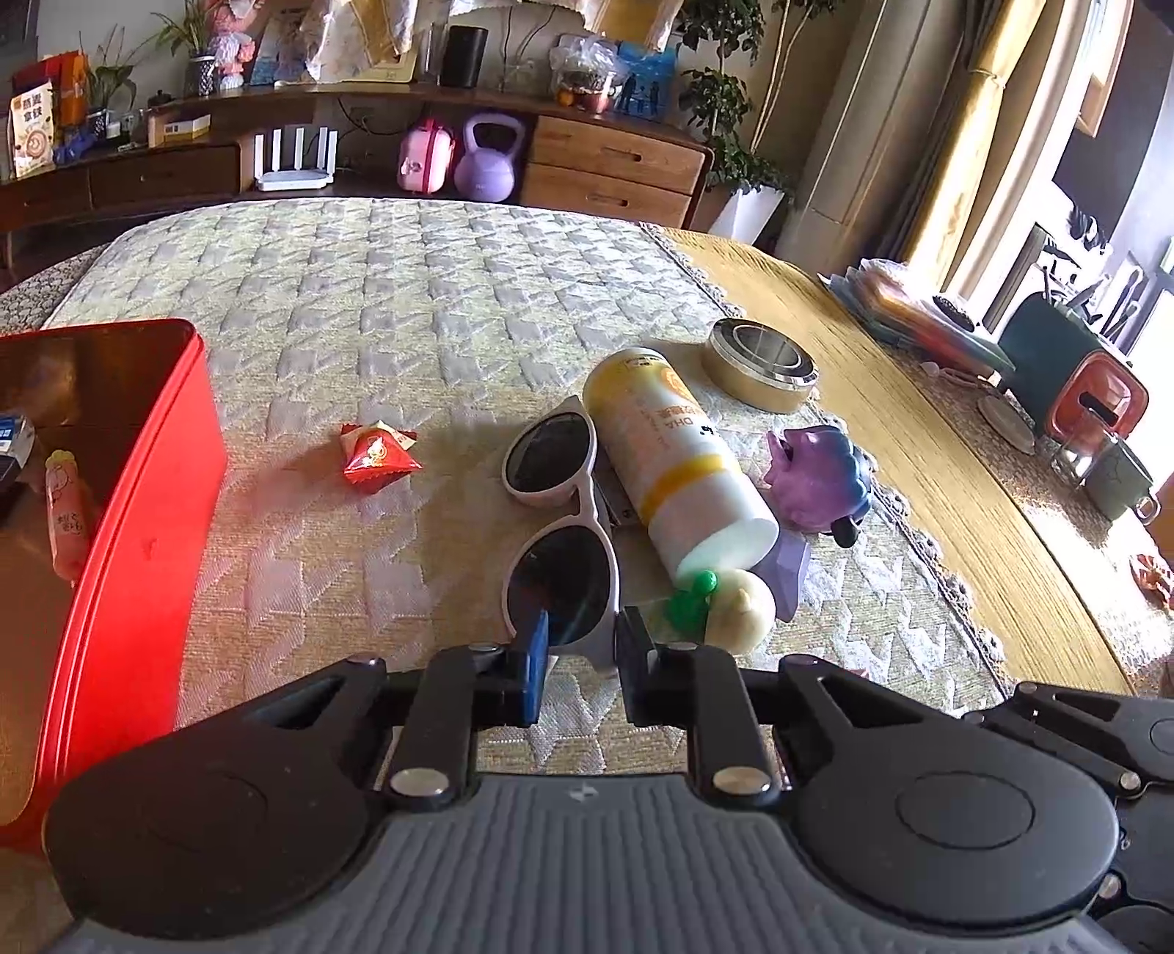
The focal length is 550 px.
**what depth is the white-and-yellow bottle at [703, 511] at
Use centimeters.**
The camera is 18.8 cm from the white-and-yellow bottle at [703, 511].

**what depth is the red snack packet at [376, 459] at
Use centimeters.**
The camera is 19.0 cm from the red snack packet at [376, 459].

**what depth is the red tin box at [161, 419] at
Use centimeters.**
The camera is 13.0 cm from the red tin box at [161, 419].

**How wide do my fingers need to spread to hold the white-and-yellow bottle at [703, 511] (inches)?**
Looks like 1.7 in.

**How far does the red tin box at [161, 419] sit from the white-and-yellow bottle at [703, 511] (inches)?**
Estimated: 7.1 in.

